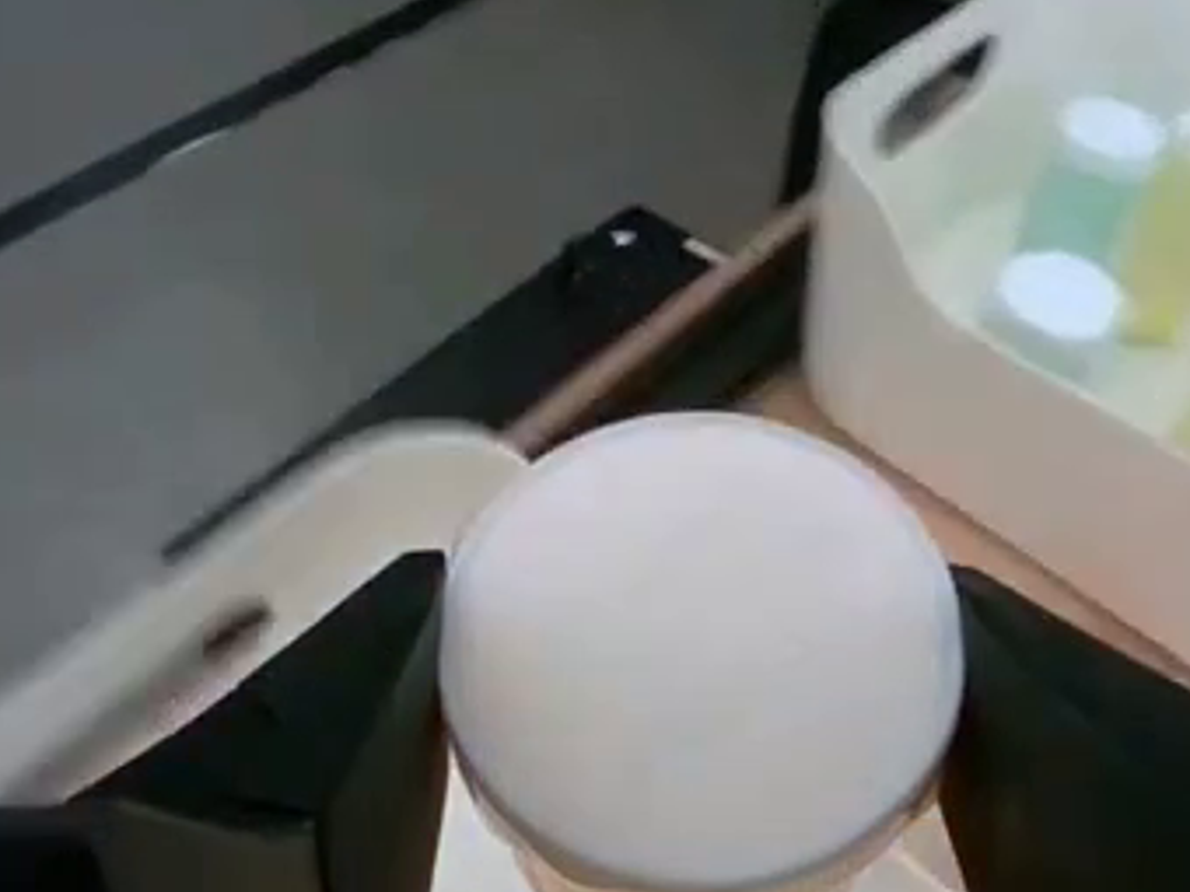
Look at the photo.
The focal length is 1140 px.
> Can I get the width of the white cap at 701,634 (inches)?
1.6 in.
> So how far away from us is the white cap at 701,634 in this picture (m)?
0.089 m.
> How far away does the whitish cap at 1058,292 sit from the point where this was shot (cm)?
24.3 cm.
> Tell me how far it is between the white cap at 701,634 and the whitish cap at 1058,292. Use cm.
18.4 cm.
